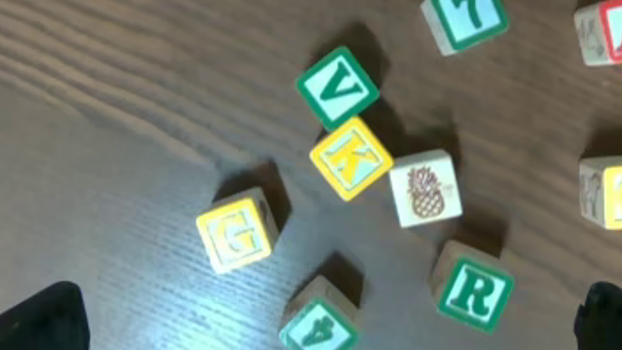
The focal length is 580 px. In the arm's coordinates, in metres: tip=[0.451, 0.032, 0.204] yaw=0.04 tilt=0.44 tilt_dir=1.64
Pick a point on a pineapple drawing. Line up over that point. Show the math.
Pineapple drawing: at (426, 200)
Where the gripper would land: (328, 176)
Error right in the picture ≈ 0.047 m
Error up in the picture ≈ -0.011 m
Picture right, in the arm's axes = (cos(yaw), sin(yaw)) = (cos(0.04), sin(0.04)) = (0.999, 0.040)
Picture up, in the arm's axes = (-sin(yaw), cos(yaw)) = (-0.040, 0.999)
Move = error right × picture right + error up × picture up = 0.047 × (0.999, 0.040) + (-0.011) × (-0.040, 0.999) = (0.047, -0.009) m
New position = tip + move = (0.451, 0.032) + (0.047, -0.009) = (0.498, 0.023) m
Distance to move = √(0.047² + (-0.009)²) = 0.048 m
Lined up to begin with (within 0.02 m)? 0.048 ≥ 0.02, so no
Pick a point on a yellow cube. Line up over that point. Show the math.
Yellow cube: at (352, 159)
Where the gripper would land: (328, 176)
Error right in the picture ≈ 0.011 m
Error up in the picture ≈ 0.008 m
Picture right, in the arm's axes = (cos(yaw), sin(yaw)) = (cos(0.04), sin(0.04)) = (0.999, 0.040)
Picture up, in the arm's axes = (-sin(yaw), cos(yaw)) = (-0.040, 0.999)
Move = error right × picture right + error up × picture up = 0.011 × (0.999, 0.040) + 0.008 × (-0.040, 0.999) = (0.011, 0.008) m
New position = tip + move = (0.451, 0.032) + (0.011, 0.008) = (0.462, 0.040) m
Distance to move = √(0.011² + 0.008²) = 0.014 m
Lined up to begin with (within 0.02 m)? 0.014 < 0.02, so yes
